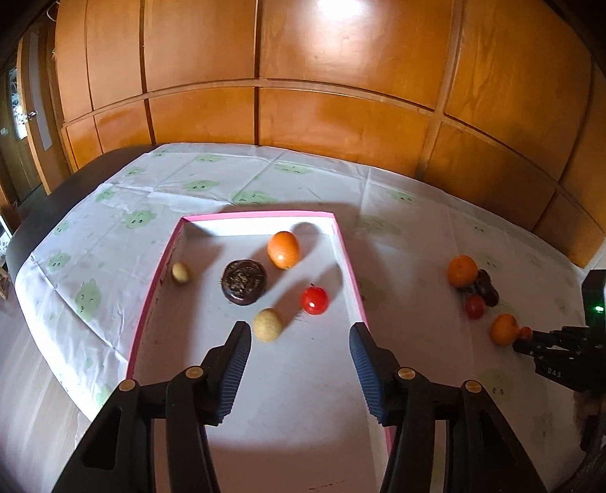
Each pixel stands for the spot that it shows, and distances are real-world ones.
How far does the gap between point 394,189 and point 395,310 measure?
26.4 centimetres

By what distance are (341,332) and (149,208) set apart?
338 millimetres

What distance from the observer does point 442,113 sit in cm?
36.1

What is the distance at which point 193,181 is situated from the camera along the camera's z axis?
38.0 cm

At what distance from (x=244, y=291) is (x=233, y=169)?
28.9 centimetres

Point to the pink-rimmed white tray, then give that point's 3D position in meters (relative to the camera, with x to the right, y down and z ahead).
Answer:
[259,215], at (-0.051, -0.037, 0.272)

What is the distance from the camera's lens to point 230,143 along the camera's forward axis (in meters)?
0.52

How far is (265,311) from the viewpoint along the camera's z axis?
0.18 meters

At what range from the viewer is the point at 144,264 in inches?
9.45

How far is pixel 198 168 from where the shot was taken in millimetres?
417

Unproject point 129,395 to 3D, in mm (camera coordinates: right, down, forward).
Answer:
(-59, 49, 52)

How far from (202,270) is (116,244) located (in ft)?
0.54

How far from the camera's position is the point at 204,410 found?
2.24 inches

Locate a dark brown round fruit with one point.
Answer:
[244,281]

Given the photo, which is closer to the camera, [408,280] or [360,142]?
[408,280]

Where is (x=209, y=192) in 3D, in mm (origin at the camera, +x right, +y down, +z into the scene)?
(-148, -87, 350)

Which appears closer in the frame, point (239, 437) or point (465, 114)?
point (239, 437)

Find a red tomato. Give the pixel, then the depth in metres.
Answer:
[314, 299], 0.198 metres

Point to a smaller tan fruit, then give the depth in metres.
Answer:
(180, 273), 0.215 metres

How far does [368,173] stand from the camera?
44.1cm

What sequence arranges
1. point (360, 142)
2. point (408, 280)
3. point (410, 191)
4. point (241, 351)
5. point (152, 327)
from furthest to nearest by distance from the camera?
point (360, 142) > point (410, 191) > point (408, 280) > point (152, 327) > point (241, 351)
